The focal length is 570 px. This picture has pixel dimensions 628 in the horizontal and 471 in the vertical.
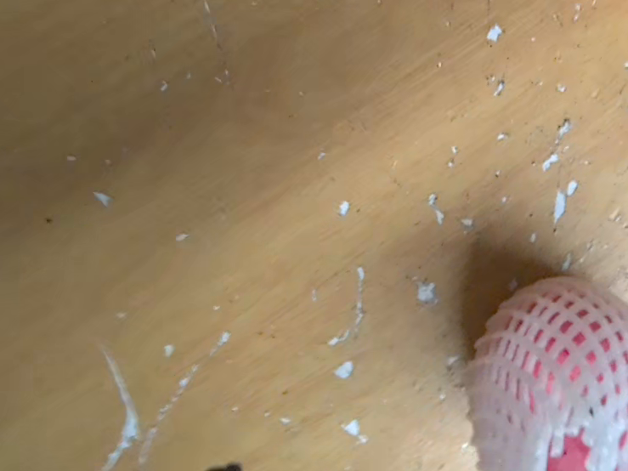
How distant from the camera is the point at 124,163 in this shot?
290 millimetres

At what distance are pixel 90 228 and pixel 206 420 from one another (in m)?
0.10

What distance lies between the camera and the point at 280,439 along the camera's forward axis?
0.951 feet

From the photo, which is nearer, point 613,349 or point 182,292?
point 613,349

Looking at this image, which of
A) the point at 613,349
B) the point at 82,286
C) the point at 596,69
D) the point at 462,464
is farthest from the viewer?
the point at 82,286

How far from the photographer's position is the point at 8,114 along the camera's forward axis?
297 mm

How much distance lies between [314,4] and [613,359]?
0.19 meters

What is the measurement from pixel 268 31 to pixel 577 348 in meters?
0.19

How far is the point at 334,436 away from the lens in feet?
0.93

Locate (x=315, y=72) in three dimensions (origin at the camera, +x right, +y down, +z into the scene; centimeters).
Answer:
(0.3, -7.0, 26.7)

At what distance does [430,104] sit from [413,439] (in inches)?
5.79

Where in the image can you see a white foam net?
(579,453)

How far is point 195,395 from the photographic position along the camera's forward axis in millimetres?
295

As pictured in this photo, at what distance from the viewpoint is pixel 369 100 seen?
263mm

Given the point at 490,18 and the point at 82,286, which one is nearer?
the point at 490,18

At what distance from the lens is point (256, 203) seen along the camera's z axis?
11.00 inches

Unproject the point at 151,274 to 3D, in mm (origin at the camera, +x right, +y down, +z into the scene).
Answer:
(-68, 15, 293)

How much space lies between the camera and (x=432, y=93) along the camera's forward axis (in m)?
0.26
